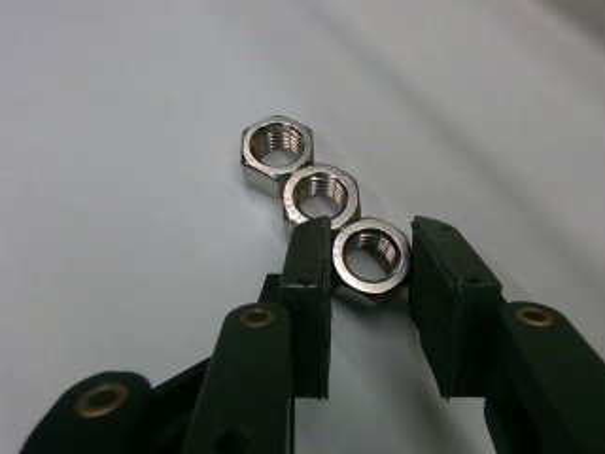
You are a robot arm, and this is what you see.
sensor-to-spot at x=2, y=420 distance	99 millimetres
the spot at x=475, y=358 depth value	70 millimetres
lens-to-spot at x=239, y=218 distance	120 millimetres
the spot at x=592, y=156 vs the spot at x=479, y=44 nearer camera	The spot at x=592, y=156
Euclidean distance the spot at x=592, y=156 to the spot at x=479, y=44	59 millimetres
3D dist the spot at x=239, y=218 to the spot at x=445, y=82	87 millimetres
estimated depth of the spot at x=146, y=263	115 millimetres
